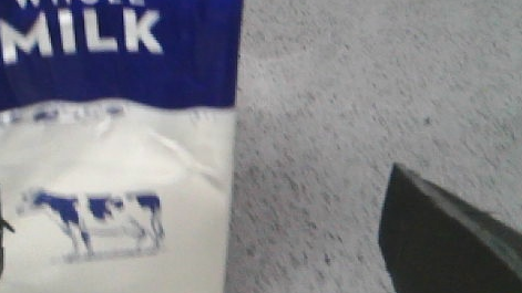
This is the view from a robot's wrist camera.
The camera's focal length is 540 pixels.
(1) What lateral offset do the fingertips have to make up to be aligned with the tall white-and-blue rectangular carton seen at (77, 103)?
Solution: 2.7 centimeters to the left or so.
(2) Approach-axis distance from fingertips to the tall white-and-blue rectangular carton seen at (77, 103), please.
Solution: Still 2.6 centimeters.
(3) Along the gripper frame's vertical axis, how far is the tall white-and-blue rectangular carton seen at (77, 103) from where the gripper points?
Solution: Shift 2.3 centimeters up.
